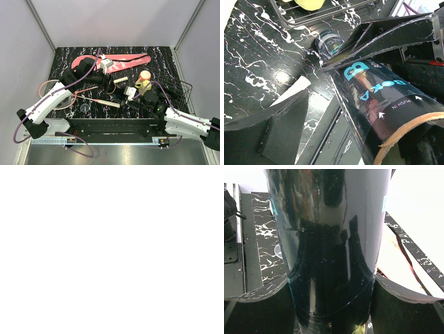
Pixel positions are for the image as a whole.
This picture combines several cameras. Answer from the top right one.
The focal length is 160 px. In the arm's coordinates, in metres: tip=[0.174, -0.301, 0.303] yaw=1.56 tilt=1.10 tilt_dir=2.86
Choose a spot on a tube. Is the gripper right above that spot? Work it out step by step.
Tube: pixel (383, 92)
Spot straight below the gripper: (348, 93)
Error right in the image ≈ 0.004 m
Error up in the image ≈ 0.000 m
Image right, in the arm's axes = (cos(yaw), sin(yaw)) = (cos(1.56), sin(1.56)) = (0.011, 1.000)
Image up, in the arm's axes = (-sin(yaw), cos(yaw)) = (-1.000, 0.011)
Move = error right × image right + error up × image up = 0.004 × (0.011, 1.000) + 0.000 × (-1.000, 0.011) = (0.000, 0.004) m
Target = tip + move = (0.174, -0.301) + (0.000, 0.004) = (0.174, -0.297) m
Length of the move = √(0.000² + 0.004²) = 0.004 m
Lined up (within 0.02 m)? 0.004 < 0.02, so yes
